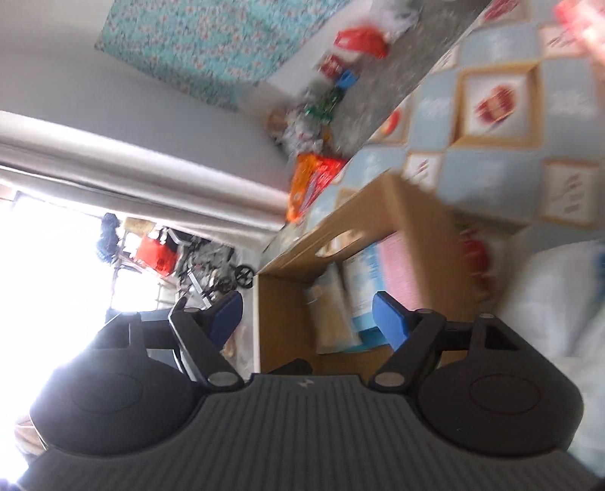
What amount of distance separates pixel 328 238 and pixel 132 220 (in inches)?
100.45

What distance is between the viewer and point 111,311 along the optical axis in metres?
1.85

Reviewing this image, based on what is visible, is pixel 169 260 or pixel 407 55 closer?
pixel 407 55

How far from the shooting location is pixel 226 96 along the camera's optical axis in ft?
5.25

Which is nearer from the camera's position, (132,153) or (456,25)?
(456,25)

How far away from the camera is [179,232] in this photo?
1696mm

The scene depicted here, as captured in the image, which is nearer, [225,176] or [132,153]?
[132,153]

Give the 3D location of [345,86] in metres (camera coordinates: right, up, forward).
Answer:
(0.225, 0.837, 1.488)

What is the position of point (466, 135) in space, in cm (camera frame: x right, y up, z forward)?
(20.7, 12.2, 31.0)

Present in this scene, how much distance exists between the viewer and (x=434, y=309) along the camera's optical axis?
0.633 ft

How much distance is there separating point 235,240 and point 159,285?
3.720ft

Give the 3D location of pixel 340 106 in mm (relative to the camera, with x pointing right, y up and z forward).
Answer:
(194, 710, 1515)

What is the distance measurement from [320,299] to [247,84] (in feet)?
5.04

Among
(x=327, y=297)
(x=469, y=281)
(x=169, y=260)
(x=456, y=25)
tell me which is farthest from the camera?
(x=169, y=260)

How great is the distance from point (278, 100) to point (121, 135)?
98.6 cm

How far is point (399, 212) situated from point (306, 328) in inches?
11.20

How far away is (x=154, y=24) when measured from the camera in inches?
43.21

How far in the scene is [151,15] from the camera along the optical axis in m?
1.04

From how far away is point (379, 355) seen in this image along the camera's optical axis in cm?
34.6

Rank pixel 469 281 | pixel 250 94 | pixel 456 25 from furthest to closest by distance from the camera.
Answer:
1. pixel 250 94
2. pixel 456 25
3. pixel 469 281

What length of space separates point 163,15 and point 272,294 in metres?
1.60

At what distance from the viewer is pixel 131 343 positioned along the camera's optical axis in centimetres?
6.5

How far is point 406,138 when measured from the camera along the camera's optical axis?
0.40 m
